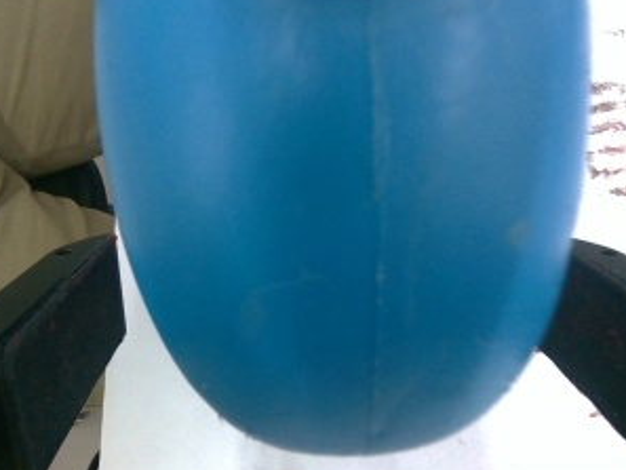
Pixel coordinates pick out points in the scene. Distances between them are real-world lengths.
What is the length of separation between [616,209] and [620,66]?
0.266 feet

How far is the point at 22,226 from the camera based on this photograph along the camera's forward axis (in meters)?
0.30

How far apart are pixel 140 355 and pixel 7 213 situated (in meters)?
0.19

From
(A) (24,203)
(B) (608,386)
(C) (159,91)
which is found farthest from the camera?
(A) (24,203)

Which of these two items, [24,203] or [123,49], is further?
[24,203]

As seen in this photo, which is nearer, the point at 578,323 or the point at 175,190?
the point at 175,190

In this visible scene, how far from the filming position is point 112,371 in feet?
0.61

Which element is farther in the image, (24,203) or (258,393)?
(24,203)

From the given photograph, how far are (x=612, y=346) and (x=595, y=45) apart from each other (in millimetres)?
227

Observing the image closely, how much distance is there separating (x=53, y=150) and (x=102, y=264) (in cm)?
33.4

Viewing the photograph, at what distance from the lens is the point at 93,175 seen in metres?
0.41

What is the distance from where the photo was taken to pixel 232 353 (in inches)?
1.43

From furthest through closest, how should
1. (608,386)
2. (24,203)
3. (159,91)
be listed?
1. (24,203)
2. (608,386)
3. (159,91)

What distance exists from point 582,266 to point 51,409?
0.09 m

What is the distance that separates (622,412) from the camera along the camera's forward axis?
7.8cm

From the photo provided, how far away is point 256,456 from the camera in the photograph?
17.9 centimetres

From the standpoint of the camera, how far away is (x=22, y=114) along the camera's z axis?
1.112 feet

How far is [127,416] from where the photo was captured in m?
0.18

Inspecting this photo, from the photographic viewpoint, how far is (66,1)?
1.096 ft

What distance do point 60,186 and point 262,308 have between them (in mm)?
420

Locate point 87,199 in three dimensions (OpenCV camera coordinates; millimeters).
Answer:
(-202, -32, 395)

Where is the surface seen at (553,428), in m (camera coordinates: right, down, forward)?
(0.094, 0.076, 0.187)

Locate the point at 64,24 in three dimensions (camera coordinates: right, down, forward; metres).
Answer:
(-0.191, -0.162, 0.334)
